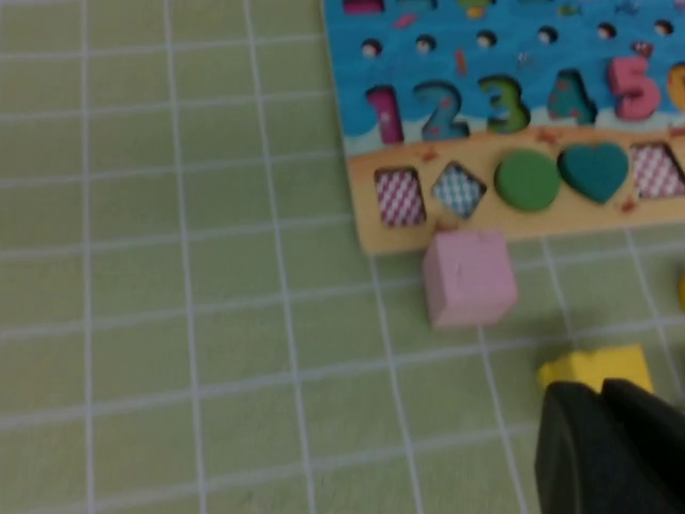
Determine the distance from the point at (x=269, y=138) to the yellow cube @ (x=593, y=367). No need to be exact. Spell it out. Answer skip if you can't see it.
Answer:
Two hundred twenty-one millimetres.
How much distance lies between the point at (x=652, y=413) and the point at (x=615, y=367), point to point? No need to be exact. Spell it out.
Answer:
Two hundred twenty-eight millimetres.
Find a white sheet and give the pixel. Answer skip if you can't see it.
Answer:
skip
Give the depth of the point at (x=531, y=71) relative to the camera. No need to be exact. Spell it out.
Answer:
Four hundred thirty millimetres.
